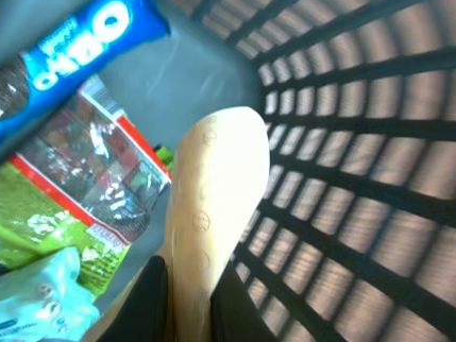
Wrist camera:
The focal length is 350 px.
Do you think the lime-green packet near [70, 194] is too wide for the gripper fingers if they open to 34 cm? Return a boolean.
false

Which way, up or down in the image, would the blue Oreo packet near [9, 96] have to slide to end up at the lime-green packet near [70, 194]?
down

